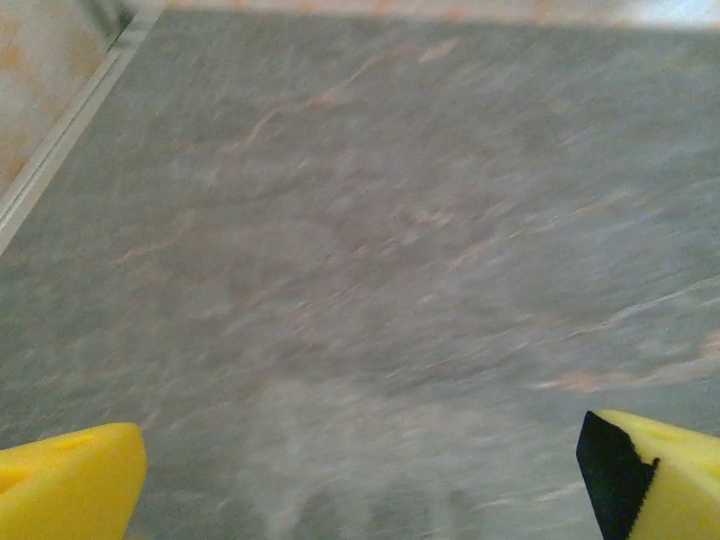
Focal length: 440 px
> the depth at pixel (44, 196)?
About 331 mm
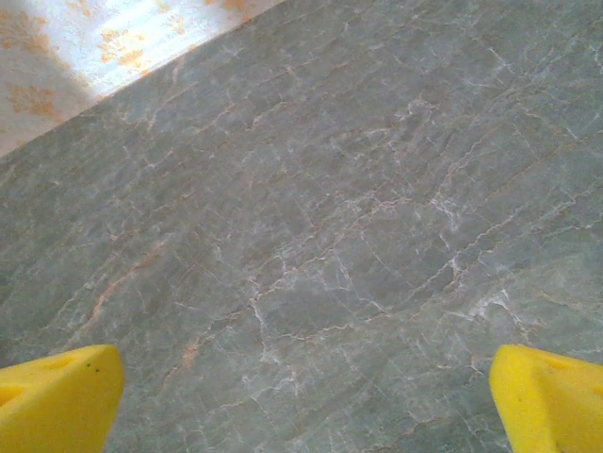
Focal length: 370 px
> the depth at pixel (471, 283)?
About 219 mm
